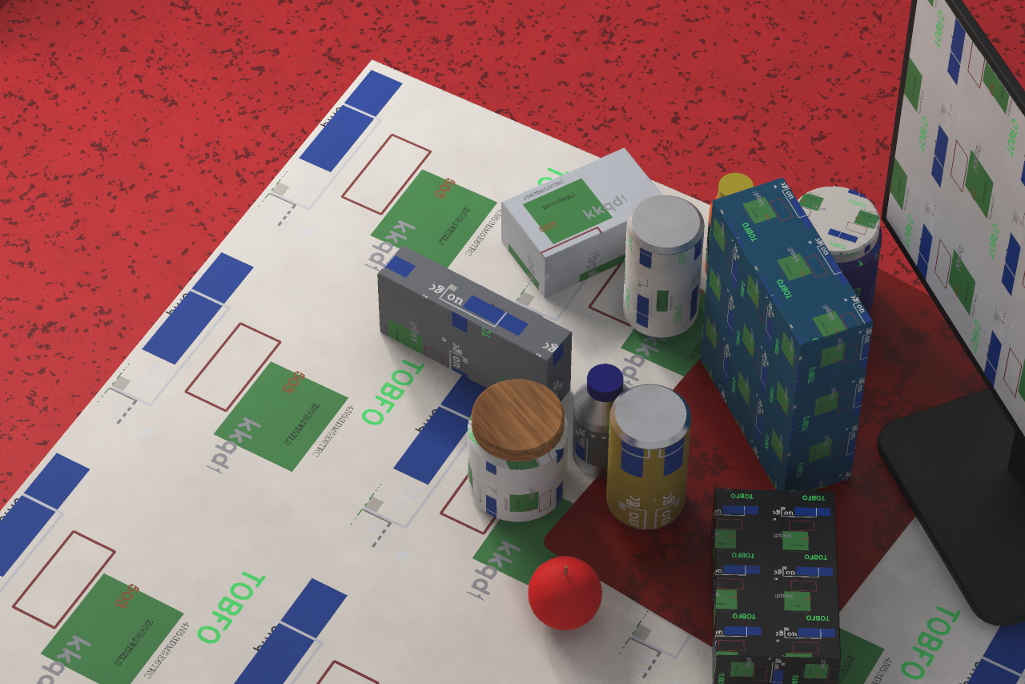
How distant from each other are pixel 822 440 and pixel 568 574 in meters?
0.244

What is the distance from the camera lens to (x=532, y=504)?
2.694 metres

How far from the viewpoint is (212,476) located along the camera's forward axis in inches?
108.12

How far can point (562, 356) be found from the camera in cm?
274.7

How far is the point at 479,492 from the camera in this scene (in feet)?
8.869

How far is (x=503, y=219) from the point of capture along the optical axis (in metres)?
2.877

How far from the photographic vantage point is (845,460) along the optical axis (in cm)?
271.9

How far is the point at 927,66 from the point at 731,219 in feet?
0.655

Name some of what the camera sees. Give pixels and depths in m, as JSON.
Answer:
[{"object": "box", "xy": [575, 222], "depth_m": 2.848}]

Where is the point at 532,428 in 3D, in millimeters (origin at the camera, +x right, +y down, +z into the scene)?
(16, 71, 2654)

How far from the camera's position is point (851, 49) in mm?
4090

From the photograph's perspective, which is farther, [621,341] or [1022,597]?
[621,341]

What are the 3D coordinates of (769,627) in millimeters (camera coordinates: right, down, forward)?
(203, 226, 2578)

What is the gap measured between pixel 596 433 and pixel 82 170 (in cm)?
142.7

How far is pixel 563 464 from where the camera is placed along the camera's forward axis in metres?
2.688

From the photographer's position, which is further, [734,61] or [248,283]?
[734,61]

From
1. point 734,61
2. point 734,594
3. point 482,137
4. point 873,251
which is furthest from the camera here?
point 734,61

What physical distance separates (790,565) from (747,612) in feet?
0.192
